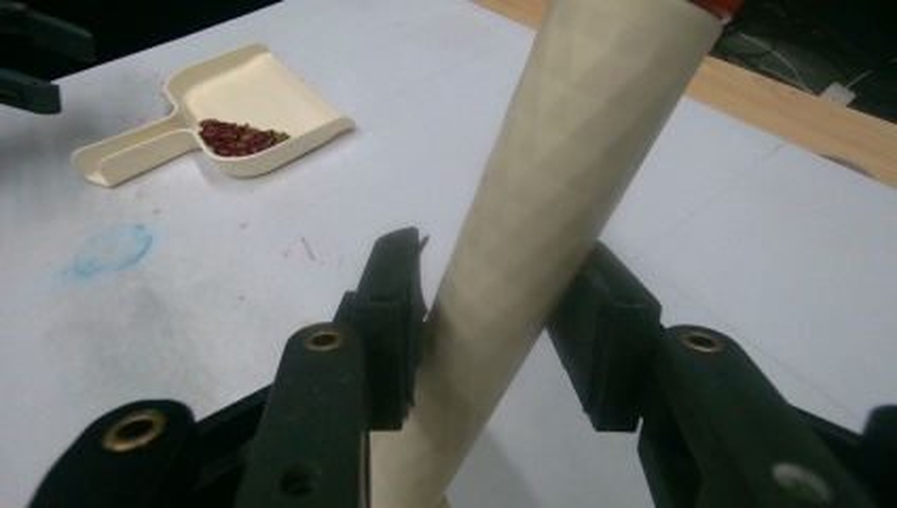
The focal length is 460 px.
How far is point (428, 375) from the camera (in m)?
0.097
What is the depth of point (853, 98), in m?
1.278
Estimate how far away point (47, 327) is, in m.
0.262
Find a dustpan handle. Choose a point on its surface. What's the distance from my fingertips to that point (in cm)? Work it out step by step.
Where the fingertips would meet: pixel (483, 289), depth ≈ 11.2 cm
Dustpan handle: pixel (119, 157), depth ≈ 33.7 cm
Forward = object depth - fingertip depth = 33.7 - 11.2 = 22.5 cm
Right of the fingertips ≈ -25.1 cm
Down from the fingertips ≈ -8.0 cm
Straight-line distance = √(forward² + right² + down²) = √(22.5² + (-25.1)² + (-8.0)²) = 34.6 cm
